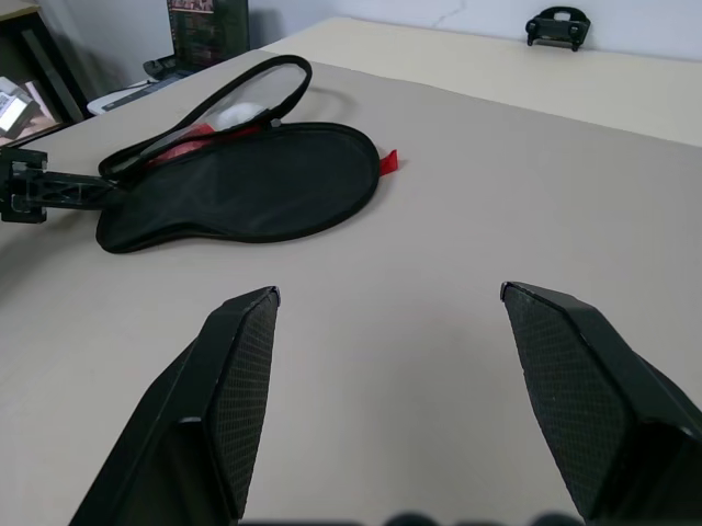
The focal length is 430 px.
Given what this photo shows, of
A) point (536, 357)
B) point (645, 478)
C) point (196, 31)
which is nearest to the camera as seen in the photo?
point (645, 478)

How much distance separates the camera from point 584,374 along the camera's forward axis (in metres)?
0.069

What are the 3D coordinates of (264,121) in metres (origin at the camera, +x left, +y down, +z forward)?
(0.090, -0.162, 0.487)

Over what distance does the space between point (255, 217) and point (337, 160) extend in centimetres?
10.5

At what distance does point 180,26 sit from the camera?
1.106 meters

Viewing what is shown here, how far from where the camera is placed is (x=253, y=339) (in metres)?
0.081

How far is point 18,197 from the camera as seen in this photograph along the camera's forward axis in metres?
0.368

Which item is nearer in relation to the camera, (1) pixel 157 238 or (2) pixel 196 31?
(1) pixel 157 238

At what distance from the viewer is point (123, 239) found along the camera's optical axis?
37.6 cm

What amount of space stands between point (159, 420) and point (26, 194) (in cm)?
40.8

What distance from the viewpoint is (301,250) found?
0.343 meters

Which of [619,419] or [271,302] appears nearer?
[619,419]

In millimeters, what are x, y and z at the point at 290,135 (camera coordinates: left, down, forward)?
(60, -142, 475)

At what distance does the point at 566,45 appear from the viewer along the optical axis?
616 millimetres

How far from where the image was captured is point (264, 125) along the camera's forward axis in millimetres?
489

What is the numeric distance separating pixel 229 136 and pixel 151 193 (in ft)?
0.368

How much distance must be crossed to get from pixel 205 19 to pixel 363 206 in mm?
961

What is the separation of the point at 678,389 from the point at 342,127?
0.433 meters

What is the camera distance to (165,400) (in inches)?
2.48

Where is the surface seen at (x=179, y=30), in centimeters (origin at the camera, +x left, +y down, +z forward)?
(43.1, -61.0, 111.1)

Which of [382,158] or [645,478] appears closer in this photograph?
[645,478]

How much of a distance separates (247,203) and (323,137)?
0.123 m

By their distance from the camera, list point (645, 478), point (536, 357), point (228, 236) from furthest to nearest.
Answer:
point (228, 236)
point (536, 357)
point (645, 478)
